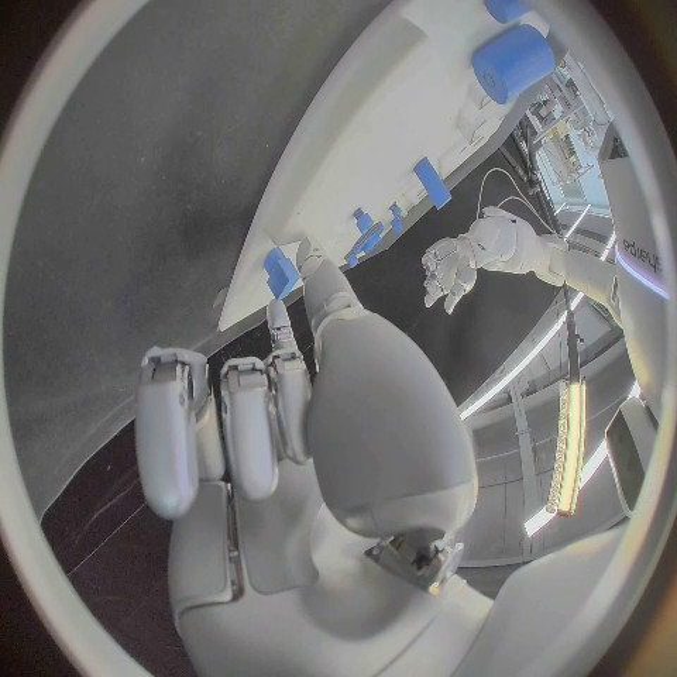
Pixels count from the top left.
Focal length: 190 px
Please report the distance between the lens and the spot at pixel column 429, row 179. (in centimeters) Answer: I'd say 12.8cm.
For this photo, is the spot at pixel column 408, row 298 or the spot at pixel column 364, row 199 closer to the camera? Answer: Looks like the spot at pixel column 364, row 199.
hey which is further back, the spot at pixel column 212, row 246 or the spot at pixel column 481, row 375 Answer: The farther one is the spot at pixel column 481, row 375.
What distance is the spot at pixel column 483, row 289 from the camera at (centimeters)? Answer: Its depth is about 97.6cm.
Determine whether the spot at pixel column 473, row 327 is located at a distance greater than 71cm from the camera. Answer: yes
